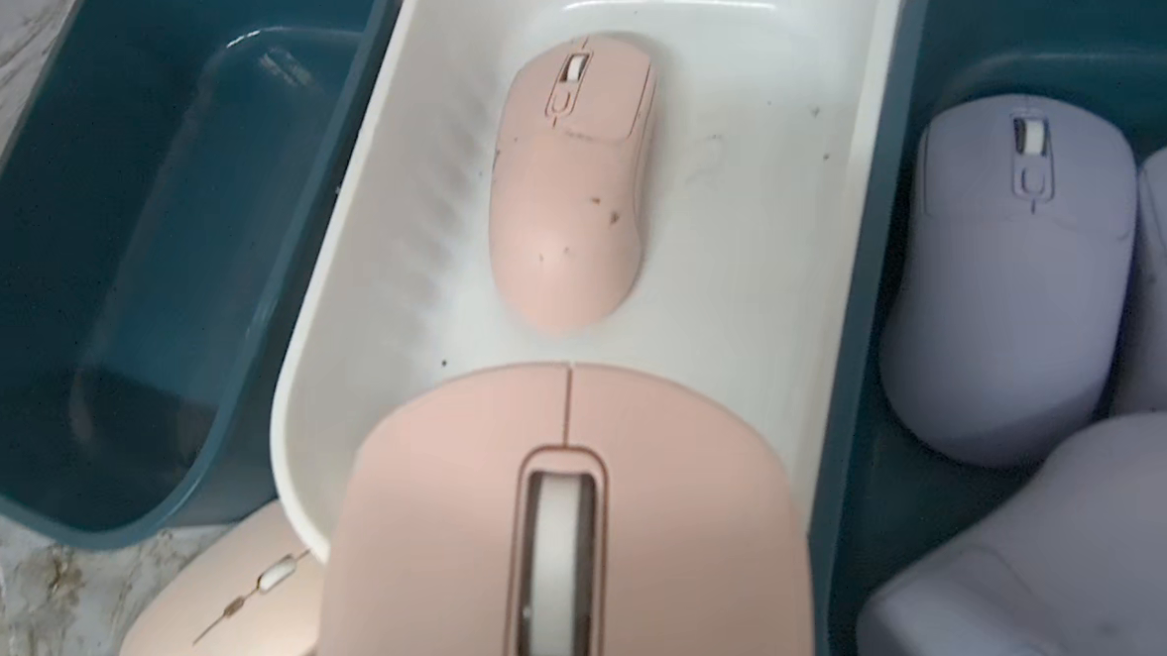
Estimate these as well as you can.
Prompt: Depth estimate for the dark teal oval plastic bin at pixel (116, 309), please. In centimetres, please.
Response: About 31.7 centimetres.

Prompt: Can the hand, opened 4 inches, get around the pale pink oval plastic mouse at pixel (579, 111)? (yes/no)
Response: Yes.

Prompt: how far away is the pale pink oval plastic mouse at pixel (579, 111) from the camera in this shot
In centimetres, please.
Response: About 23.7 centimetres.

